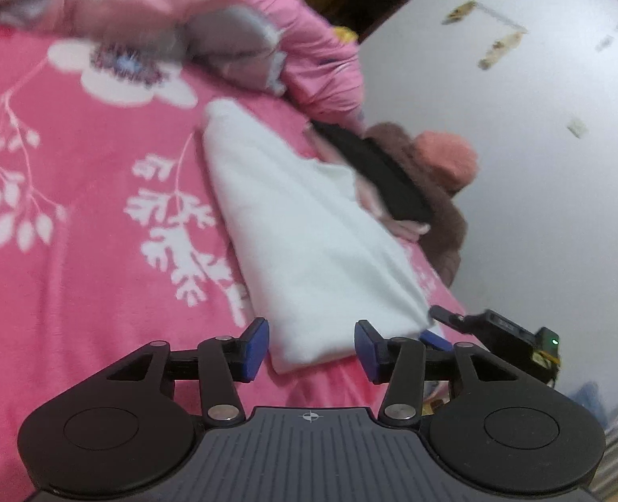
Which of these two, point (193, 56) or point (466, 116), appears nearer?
point (193, 56)

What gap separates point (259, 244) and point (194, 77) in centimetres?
39.4

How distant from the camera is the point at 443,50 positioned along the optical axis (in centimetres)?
132.7

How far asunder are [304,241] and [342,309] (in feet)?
0.182

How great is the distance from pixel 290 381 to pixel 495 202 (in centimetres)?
133.9

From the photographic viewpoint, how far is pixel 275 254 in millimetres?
197

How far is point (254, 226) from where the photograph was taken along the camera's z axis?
0.678 feet

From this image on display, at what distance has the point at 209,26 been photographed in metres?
0.361

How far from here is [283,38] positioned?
0.539 meters

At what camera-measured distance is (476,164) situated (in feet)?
2.283

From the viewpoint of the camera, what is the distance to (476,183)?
1.217 m

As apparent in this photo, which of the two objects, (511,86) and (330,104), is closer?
(330,104)

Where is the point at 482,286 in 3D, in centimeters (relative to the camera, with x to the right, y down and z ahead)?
(77.4, 15.7, 116.8)

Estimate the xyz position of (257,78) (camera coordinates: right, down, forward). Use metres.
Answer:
(-0.097, -0.324, 0.488)

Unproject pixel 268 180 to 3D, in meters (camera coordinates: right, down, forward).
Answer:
(-0.033, -0.058, 0.240)

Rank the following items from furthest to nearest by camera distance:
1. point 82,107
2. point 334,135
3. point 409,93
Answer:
1. point 409,93
2. point 334,135
3. point 82,107

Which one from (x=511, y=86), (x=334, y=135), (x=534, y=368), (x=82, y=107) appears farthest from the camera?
(x=511, y=86)

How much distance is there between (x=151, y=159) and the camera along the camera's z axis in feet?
0.725

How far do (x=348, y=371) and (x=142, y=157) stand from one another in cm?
24.1

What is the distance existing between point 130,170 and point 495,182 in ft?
4.618

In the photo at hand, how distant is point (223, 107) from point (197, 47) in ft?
0.858

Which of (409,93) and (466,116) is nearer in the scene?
(466,116)

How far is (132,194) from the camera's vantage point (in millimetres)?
181
